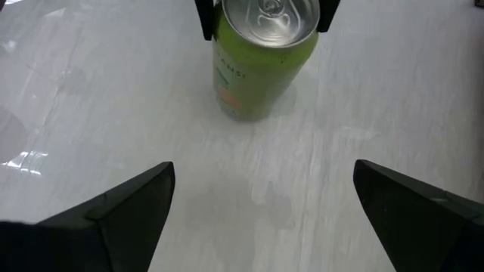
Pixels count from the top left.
Operator: How far am I from the green Sanzo can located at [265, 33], measured at the fingertips?
Robot: approx. 0.076 m
